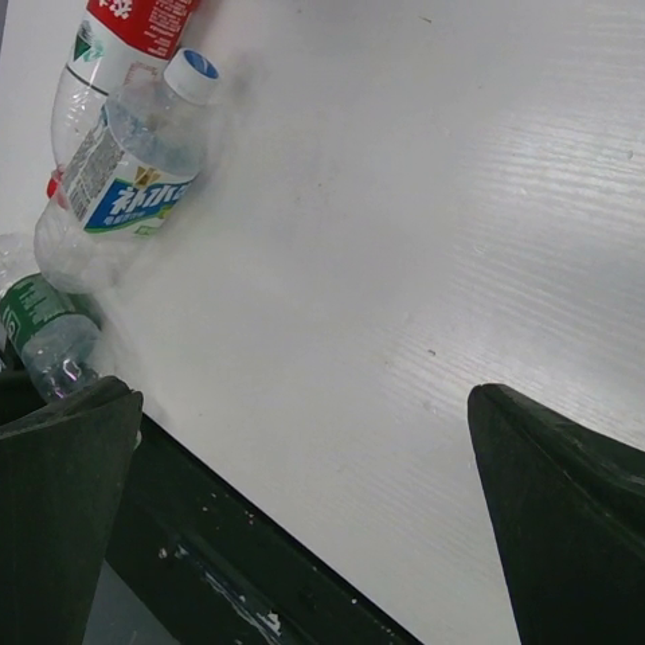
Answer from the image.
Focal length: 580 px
Prompt: If this image were spun half a turn, would the gripper appear right of the bottle @ (x=136, y=164)?
[A] no
[B] yes
Response: A

Prompt: Would it be wrong to say the gripper is to the left of the bottle @ (x=136, y=164) in the wrist camera image?
[A] no
[B] yes
Response: B

